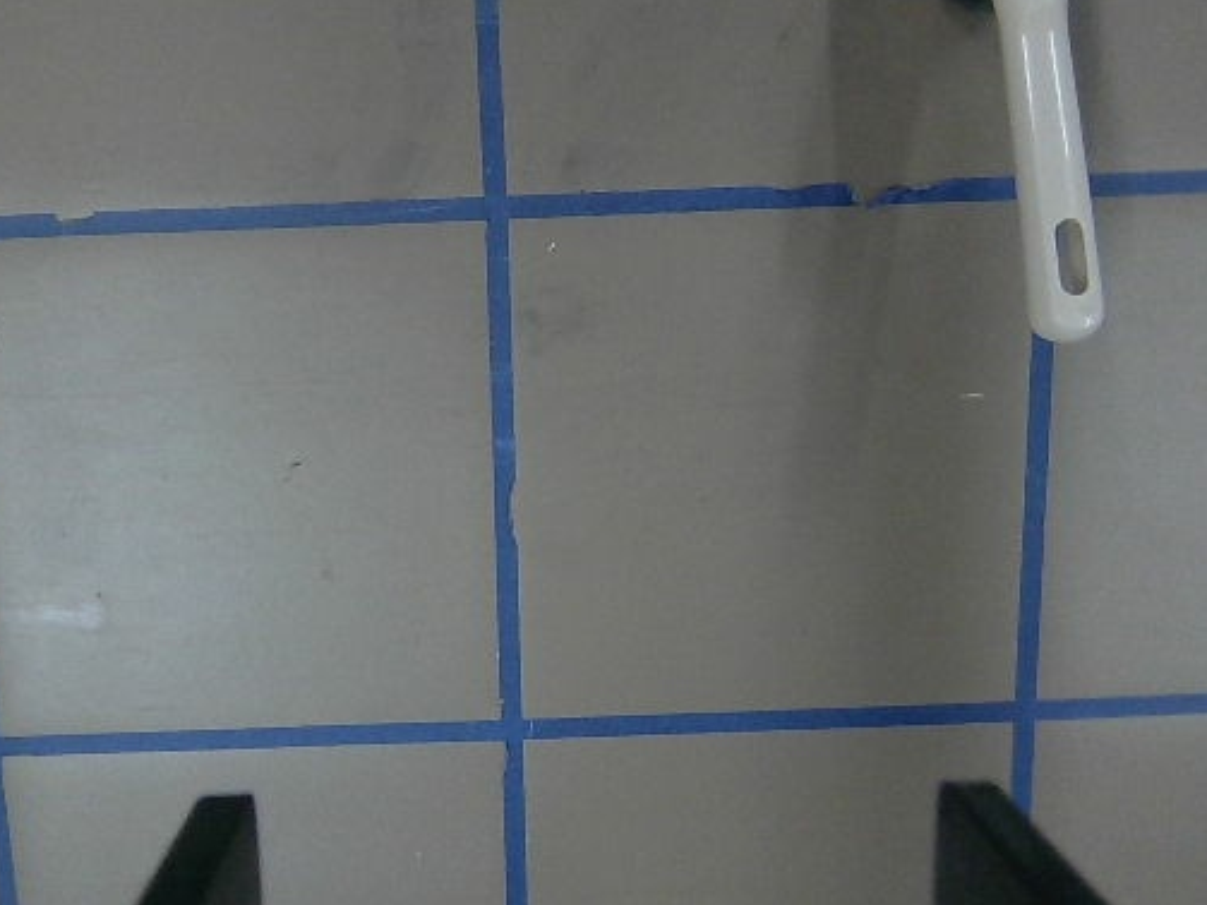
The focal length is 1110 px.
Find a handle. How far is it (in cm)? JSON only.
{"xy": [1066, 303], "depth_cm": 39.7}
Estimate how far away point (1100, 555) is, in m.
0.505
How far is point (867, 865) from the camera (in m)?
0.530
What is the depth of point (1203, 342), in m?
0.490
